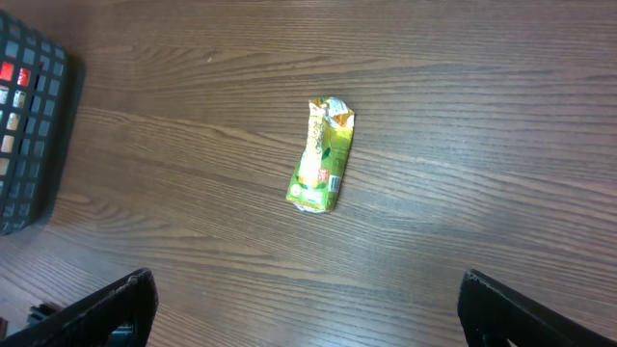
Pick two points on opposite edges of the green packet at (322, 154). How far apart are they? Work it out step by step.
Real size: about 5.4 cm
Endpoints: (305, 150), (346, 161)
Size in pixels = sqrt((346 - 305)^2 + (161 - 150)^2) = 42 px
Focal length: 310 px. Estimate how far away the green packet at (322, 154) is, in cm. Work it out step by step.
Distance = focal length * real size / size in pixels = 310 * 5.4 / 42 = 39.9 cm
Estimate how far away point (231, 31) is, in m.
0.491
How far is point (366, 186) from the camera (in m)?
0.394
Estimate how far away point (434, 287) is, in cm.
35.6
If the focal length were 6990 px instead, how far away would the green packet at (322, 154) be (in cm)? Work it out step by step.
Distance = focal length * real size / size in pixels = 6990 * 5.4 / 42 = 898.7 cm
